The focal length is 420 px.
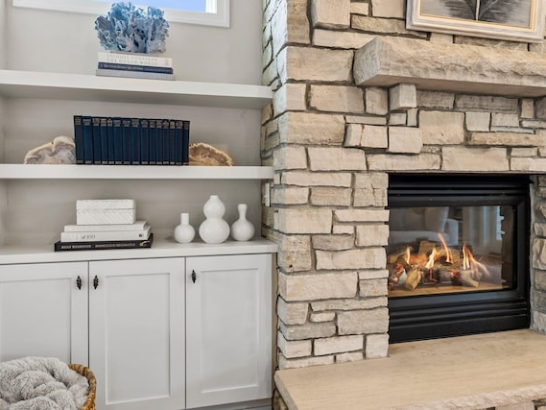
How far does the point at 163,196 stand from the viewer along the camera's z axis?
7.08ft

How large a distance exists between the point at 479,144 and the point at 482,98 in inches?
8.9

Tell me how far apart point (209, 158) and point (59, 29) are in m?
0.96

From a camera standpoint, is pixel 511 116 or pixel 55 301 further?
pixel 511 116

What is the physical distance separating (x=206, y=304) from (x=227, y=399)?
46 centimetres

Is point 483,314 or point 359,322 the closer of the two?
point 359,322

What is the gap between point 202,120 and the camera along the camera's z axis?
7.23ft

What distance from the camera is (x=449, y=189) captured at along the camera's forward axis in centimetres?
216

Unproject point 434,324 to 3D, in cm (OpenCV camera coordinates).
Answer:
(83, 62, 218)

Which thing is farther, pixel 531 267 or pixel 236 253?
pixel 531 267

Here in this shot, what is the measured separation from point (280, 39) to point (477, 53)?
2.78 feet

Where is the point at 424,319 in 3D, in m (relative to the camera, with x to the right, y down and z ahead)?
(0.78, 0.59, 2.17)

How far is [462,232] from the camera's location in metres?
2.30

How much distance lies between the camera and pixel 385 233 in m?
1.93

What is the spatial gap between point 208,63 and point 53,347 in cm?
153

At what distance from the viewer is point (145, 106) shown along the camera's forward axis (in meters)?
2.11

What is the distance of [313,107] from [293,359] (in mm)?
1112

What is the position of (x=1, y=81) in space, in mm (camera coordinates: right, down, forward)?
(-1121, -511, 1707)

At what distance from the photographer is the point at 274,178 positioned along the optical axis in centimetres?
198

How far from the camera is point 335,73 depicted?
1.85 m

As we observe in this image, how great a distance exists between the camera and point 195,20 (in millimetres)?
2165
